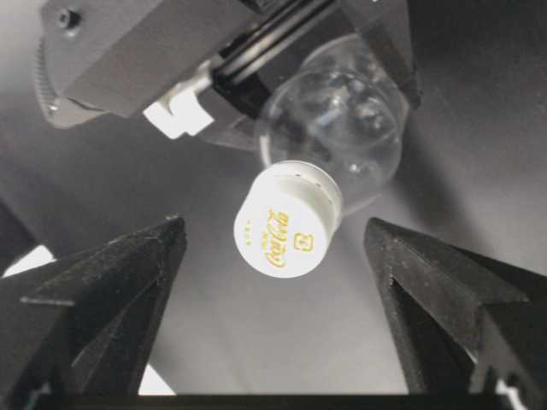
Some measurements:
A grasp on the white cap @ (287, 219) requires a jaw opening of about 31 mm.
